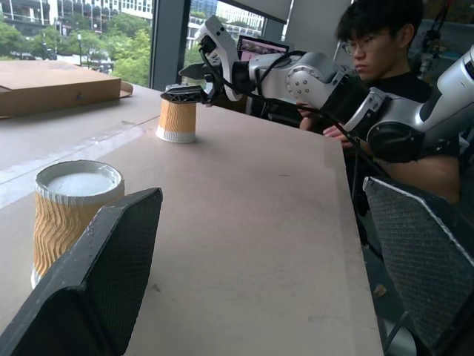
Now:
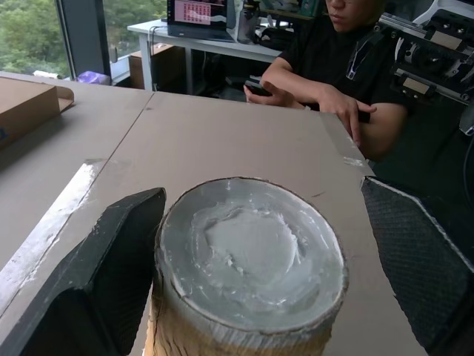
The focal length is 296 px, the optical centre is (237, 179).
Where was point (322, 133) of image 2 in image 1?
[318, 148]
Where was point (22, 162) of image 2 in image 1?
[82, 114]
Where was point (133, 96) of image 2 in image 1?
hidden
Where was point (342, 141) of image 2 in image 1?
[333, 155]
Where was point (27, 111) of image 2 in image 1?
[97, 88]
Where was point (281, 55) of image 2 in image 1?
hidden
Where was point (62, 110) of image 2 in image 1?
[121, 97]
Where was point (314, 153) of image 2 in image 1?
[300, 156]
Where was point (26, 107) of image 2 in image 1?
[96, 85]
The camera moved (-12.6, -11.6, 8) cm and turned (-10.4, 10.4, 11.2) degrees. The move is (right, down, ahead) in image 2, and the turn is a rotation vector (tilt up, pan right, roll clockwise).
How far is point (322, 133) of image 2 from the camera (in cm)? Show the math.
Same point in image 1: (318, 148)
Lens distortion: small
Corrected for the turn = (318, 148) rotated by (10.4, -10.4, -11.2) degrees = (252, 84)
Parallax in x = 252 − 322 = -70 px
Pixels from centre = 252 − 237 = 15 px
Depth = (focal length × move right − pixels from centre × move ahead) ÷ parallax = (296 × (-12.6) − 15 × 8) ÷ (-70) = (-3729.6 − 120) ÷ (-70) = -3849.6 ÷ (-70) = 55.0 cm
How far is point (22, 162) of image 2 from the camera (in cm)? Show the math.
Same point in image 1: (82, 114)
Lens distortion: small
Corrected for the turn = (82, 114) rotated by (10.4, -10.4, -11.2) degrees = (-24, 86)
Parallax in y = 86 − 162 = -76 px
Pixels from centre = 86 − 179 = -93 px
Depth = (focal length × move down − pixels from centre × move ahead) ÷ parallax = (296 × (-11.6) − (-93) × 8) ÷ (-76) = (-3433.6 − (-744)) ÷ (-76) = -2689.6 ÷ (-76) = 35.4 cm
